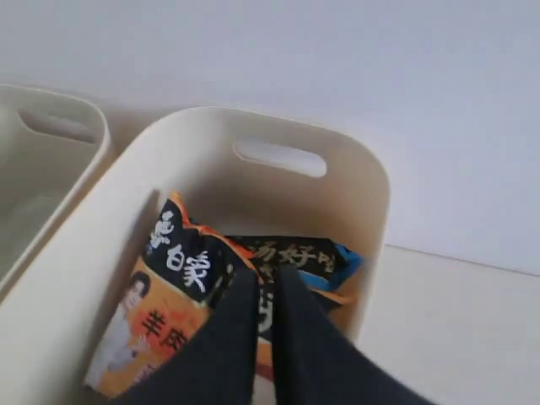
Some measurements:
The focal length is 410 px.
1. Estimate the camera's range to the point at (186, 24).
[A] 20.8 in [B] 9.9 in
B
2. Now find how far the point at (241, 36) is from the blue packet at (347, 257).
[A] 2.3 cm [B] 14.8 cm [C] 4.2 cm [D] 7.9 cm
B
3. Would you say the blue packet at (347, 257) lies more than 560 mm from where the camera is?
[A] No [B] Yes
A
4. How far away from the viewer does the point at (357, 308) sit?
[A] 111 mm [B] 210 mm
B
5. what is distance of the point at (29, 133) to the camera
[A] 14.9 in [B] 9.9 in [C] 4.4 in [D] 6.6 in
A
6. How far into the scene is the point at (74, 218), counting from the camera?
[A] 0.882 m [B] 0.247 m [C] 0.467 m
B
